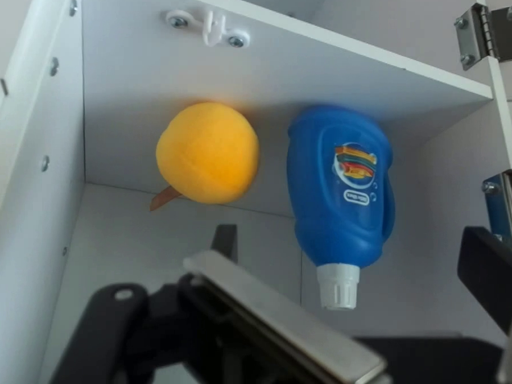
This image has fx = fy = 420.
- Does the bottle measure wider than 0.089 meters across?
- No.
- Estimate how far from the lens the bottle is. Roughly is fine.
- 0.24 meters.
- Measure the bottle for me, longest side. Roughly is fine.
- 0.12 meters.
